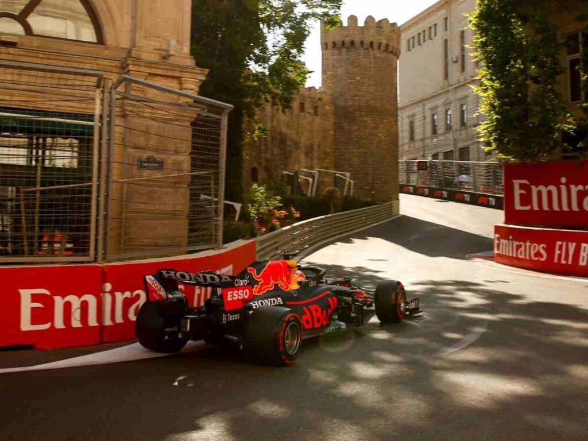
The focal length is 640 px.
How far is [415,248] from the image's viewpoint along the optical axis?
75.2 feet

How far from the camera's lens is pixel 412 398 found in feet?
16.4

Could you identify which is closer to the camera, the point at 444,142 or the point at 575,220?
the point at 575,220

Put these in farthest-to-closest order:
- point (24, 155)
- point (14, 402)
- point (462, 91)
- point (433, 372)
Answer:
point (462, 91) → point (24, 155) → point (433, 372) → point (14, 402)

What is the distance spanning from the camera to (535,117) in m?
18.5

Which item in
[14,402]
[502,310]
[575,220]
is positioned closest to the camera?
[14,402]

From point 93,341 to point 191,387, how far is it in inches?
82.4

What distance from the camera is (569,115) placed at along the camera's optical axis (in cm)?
1894

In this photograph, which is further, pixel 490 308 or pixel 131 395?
pixel 490 308

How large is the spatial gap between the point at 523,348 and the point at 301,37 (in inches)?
725

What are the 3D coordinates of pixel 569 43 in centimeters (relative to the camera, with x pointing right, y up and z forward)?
(820, 525, 1897)

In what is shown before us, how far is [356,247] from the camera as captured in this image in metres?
23.6

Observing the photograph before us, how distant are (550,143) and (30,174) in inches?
607

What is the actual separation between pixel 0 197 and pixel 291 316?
331 cm

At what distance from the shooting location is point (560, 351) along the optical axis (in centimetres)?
672

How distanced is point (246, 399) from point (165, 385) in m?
0.81

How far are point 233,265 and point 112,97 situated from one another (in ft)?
11.9

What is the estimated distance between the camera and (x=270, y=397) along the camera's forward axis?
16.5 feet

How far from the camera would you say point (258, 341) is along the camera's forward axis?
19.5 feet

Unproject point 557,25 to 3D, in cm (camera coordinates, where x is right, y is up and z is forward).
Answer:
(777, 576, 1884)

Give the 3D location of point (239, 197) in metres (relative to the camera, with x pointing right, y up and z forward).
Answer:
(-1.85, 0.79, 21.73)

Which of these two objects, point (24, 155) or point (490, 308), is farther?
point (490, 308)

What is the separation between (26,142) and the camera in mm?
6957
